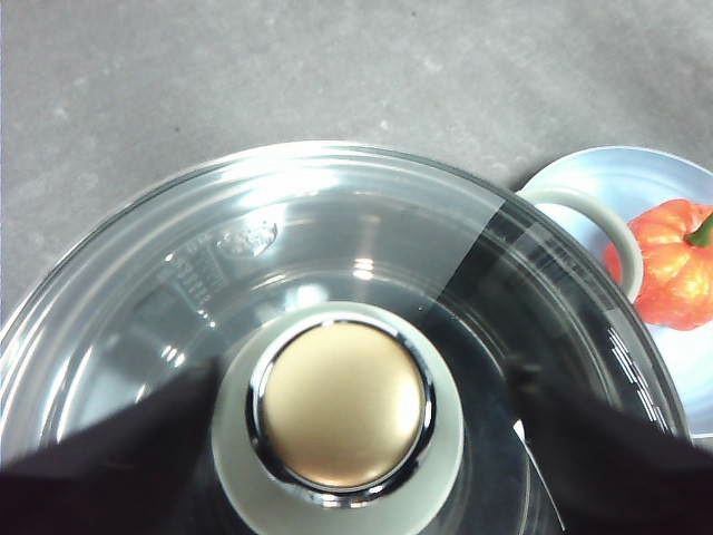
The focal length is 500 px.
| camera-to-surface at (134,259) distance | 20 cm. |
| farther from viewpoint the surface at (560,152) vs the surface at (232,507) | The surface at (560,152). |
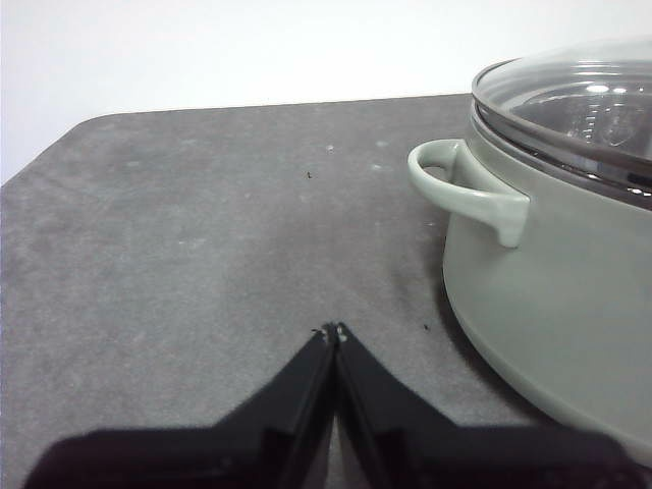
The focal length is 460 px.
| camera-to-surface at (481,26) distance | 69 cm. |
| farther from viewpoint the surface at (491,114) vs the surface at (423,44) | The surface at (423,44). |
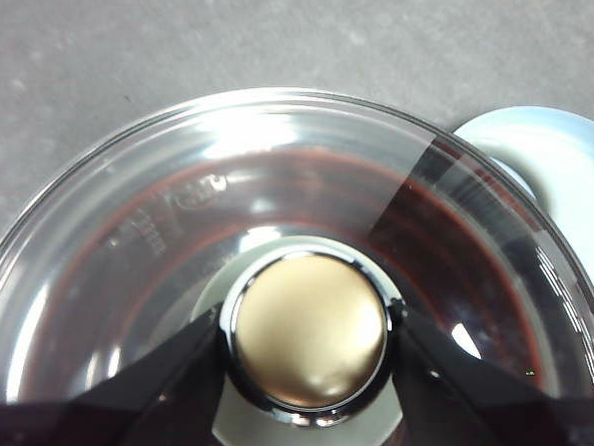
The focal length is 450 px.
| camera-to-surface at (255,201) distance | 22 cm. |
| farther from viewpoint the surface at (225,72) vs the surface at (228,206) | The surface at (225,72). |
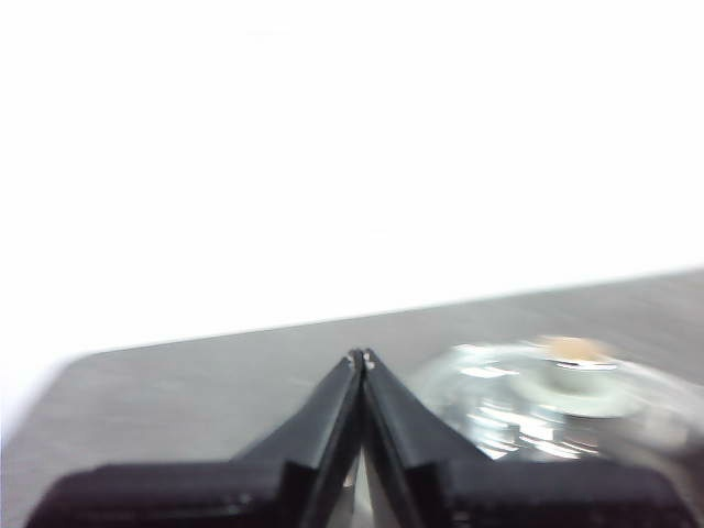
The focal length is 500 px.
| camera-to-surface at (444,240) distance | 88 cm. |
